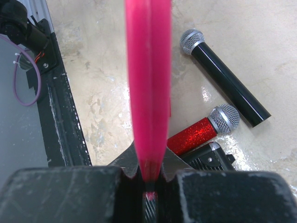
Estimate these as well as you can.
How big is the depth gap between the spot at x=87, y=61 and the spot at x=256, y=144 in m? Roughly 0.175 metres.
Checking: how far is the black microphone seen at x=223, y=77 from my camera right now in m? Roughly 0.334 metres.
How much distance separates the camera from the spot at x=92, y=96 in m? Roughly 0.458 metres.
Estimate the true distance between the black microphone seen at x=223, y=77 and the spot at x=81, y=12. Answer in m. Roughly 0.473 metres.
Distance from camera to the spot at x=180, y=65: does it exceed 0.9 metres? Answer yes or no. No.
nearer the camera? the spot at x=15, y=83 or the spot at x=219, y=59 The spot at x=219, y=59.
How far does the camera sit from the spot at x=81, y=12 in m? Roughly 0.550 metres.
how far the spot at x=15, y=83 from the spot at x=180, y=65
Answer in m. Roughly 0.513 metres.
